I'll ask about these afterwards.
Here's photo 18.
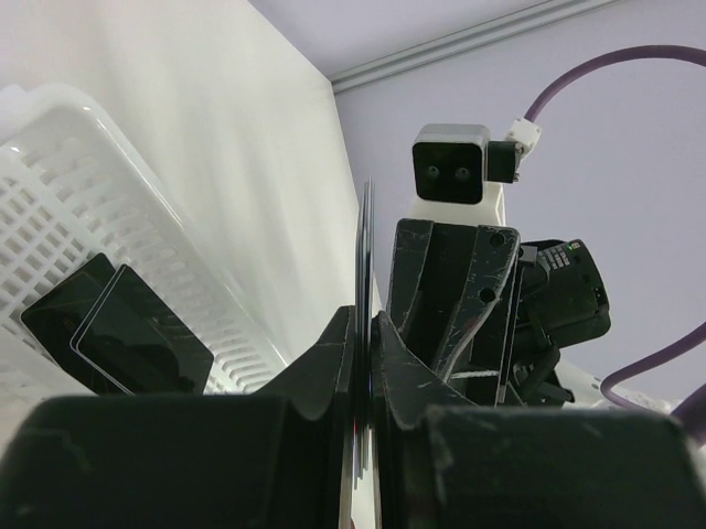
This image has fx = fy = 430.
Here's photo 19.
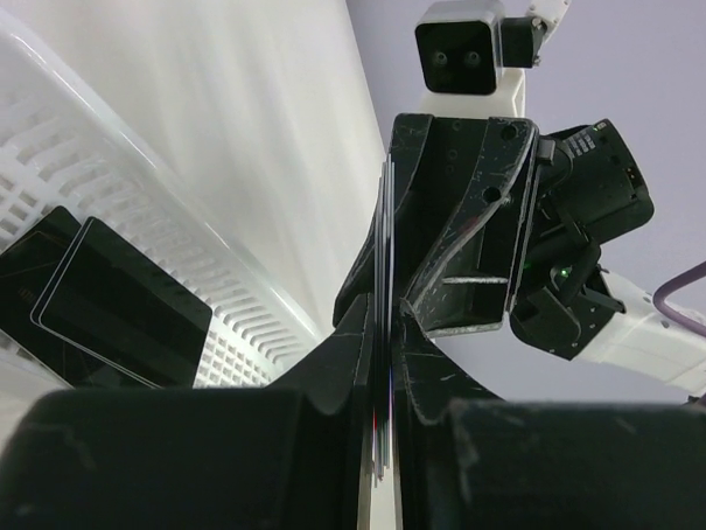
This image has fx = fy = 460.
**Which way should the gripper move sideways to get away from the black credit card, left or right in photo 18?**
right

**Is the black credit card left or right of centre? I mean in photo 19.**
left

